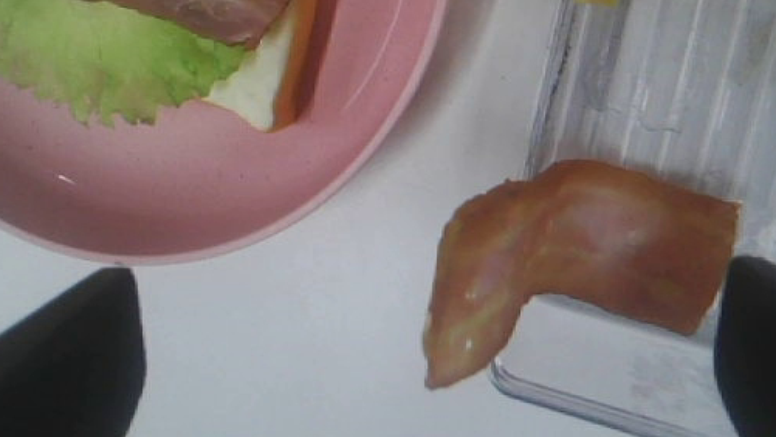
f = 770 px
the plate @ (185, 188) offset from gripper (L/R) = 0.076 m left
camera range to the plate @ (185, 188) = 0.254 m
